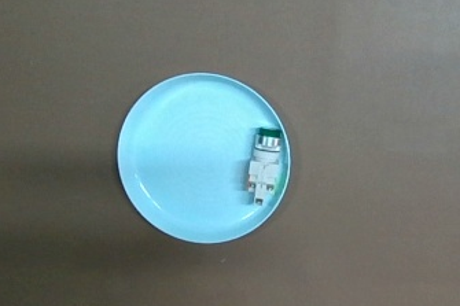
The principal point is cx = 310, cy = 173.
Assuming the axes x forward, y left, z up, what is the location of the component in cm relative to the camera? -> (55.1, 4.9, 0.4)
